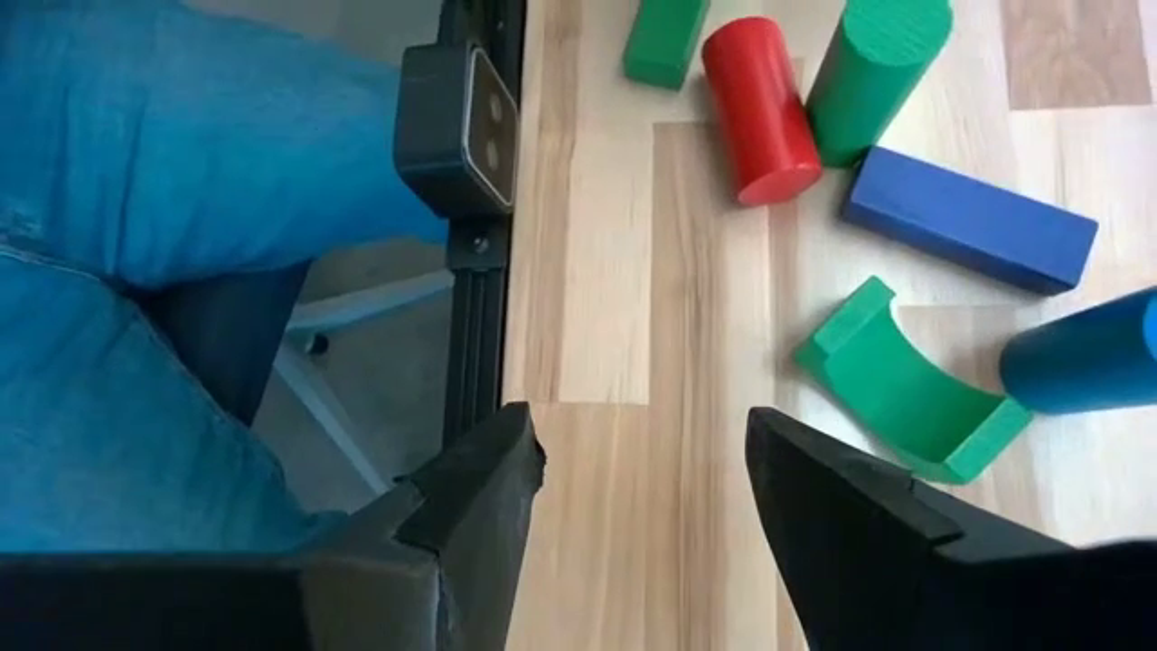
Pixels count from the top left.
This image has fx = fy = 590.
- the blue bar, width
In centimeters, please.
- 2.8 centimetres
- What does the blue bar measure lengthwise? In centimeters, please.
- I'd guess 7.7 centimetres.
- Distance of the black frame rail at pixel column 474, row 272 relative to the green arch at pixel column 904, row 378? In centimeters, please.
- It's about 15.6 centimetres.
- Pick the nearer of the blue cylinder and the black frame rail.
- It looks like the blue cylinder is nearer.
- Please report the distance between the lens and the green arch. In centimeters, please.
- About 19.0 centimetres.
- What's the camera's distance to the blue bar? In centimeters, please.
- 19.3 centimetres, roughly.
